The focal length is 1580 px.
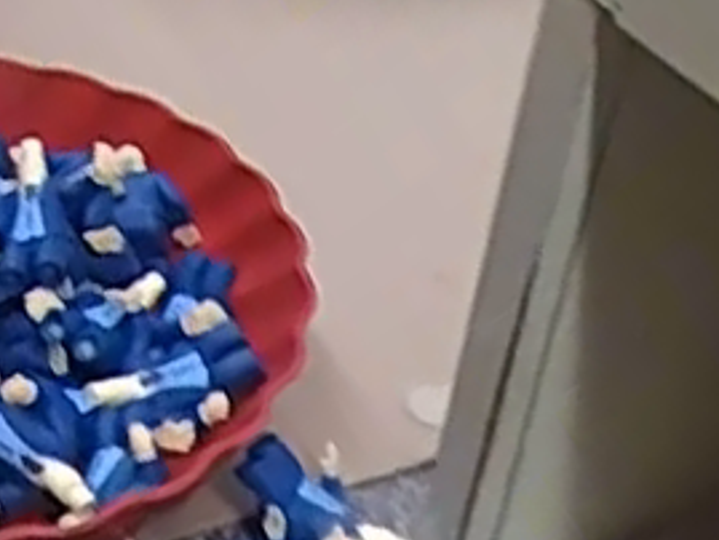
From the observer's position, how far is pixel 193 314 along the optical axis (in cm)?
52.5

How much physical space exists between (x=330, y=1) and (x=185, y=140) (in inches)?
8.85

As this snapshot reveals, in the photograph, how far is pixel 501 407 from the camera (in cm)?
42.9

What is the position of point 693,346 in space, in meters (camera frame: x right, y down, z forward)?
(0.091, 0.020, 0.448)

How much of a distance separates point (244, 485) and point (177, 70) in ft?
1.178

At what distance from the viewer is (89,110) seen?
0.595 m

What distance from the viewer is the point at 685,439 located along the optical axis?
1.552 feet

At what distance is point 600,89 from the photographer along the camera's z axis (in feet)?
1.197

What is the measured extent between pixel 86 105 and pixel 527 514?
0.790 ft

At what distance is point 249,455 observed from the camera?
0.484 meters

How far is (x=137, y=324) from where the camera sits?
518mm

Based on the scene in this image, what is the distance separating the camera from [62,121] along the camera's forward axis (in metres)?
0.595

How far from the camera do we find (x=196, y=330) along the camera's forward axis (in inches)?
20.65

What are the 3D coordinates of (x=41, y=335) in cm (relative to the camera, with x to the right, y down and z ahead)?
(-10.3, 2.1, 50.7)

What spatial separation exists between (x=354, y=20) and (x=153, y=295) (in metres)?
0.290

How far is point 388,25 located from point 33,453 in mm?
387

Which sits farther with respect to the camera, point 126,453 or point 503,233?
point 126,453

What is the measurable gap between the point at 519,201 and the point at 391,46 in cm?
40.7

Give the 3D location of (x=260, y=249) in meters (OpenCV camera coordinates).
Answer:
(-0.035, -0.007, 0.557)
